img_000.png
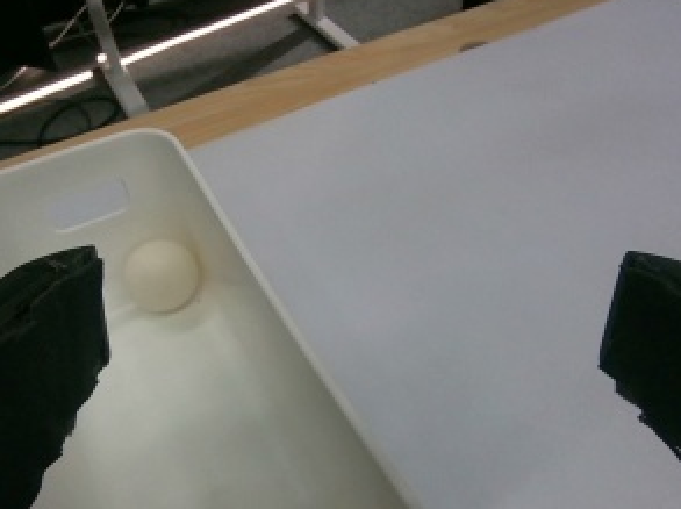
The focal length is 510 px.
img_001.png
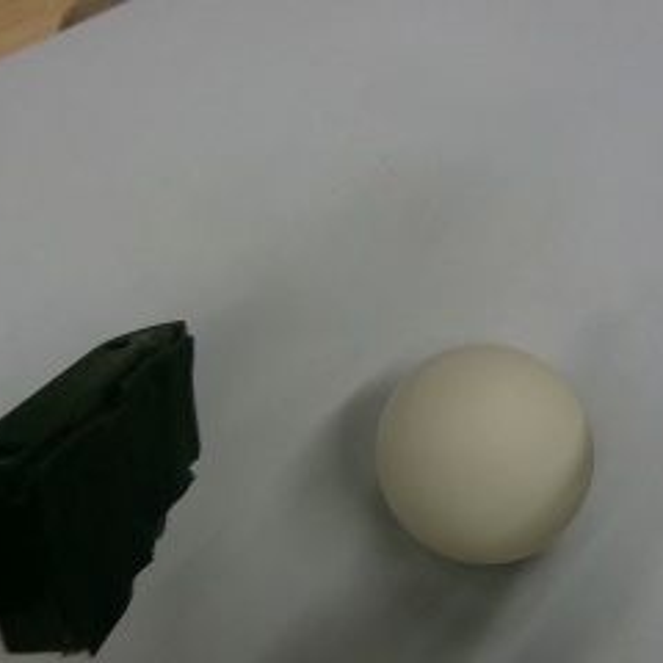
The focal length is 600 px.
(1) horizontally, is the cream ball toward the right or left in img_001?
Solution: Right.
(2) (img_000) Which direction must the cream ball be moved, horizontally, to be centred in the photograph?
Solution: Right.
